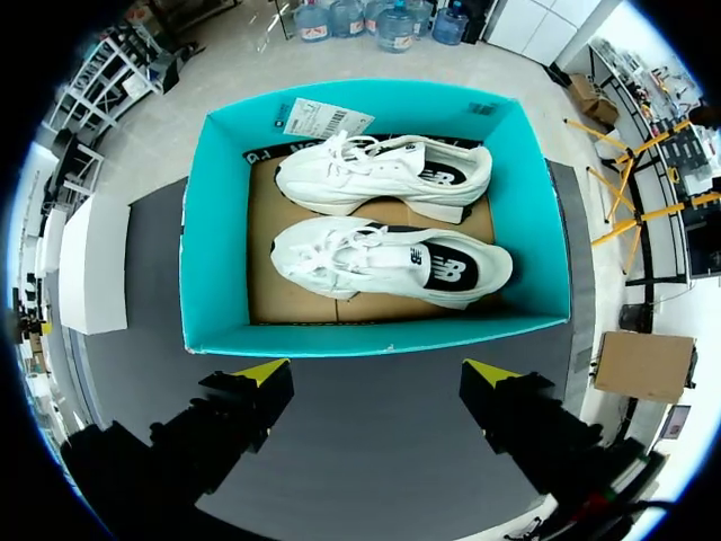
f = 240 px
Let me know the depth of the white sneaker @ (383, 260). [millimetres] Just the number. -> 248
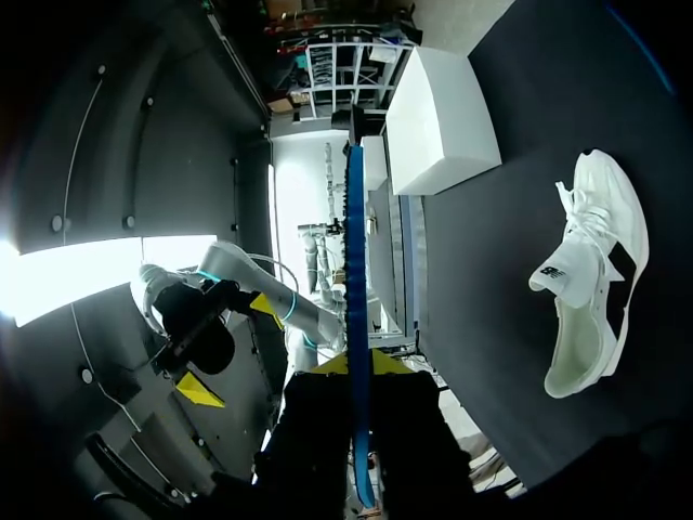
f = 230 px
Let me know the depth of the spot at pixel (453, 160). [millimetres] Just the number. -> 365
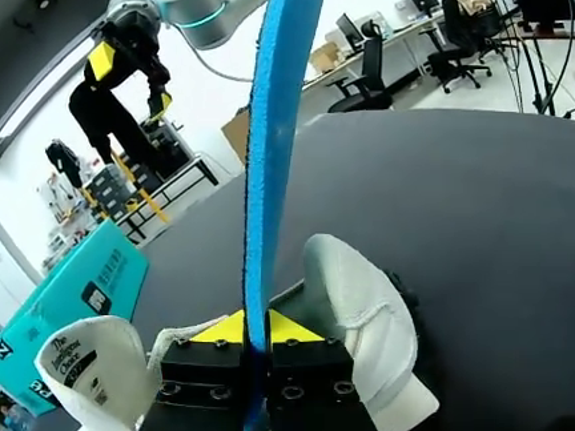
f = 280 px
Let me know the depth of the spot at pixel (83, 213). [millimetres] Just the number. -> 2723
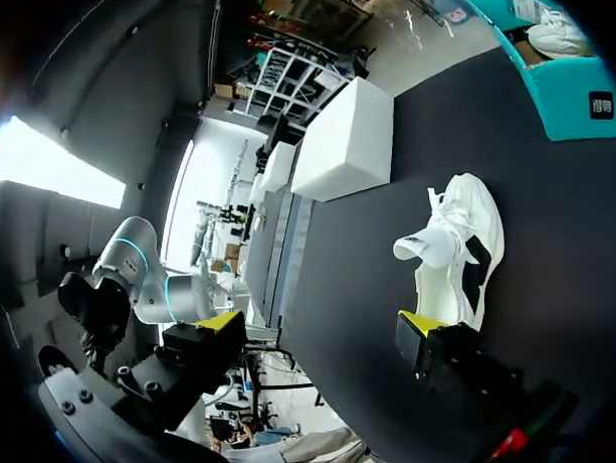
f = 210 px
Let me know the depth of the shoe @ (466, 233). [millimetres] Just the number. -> 222
